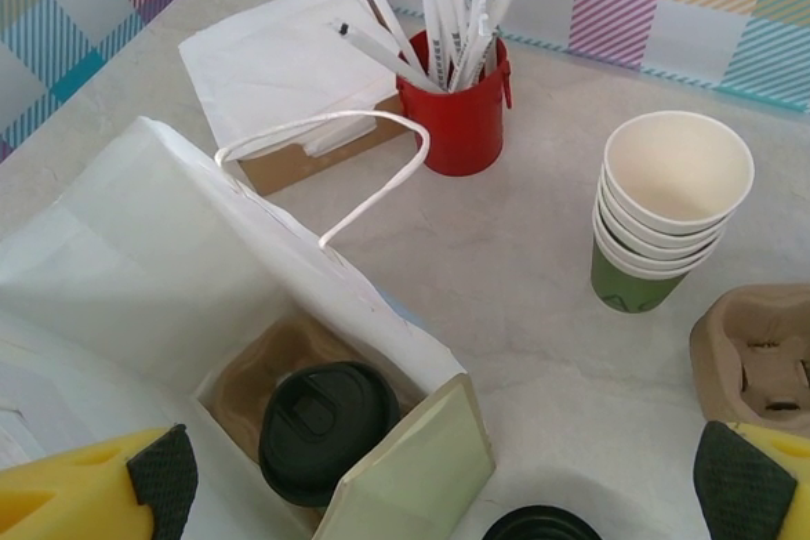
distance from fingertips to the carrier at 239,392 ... 388 millimeters
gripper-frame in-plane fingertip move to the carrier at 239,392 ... left 161 millimeters / down 225 millimeters
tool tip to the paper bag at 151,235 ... 267 millimeters
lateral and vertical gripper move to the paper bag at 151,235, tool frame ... left 162 millimeters / down 54 millimeters
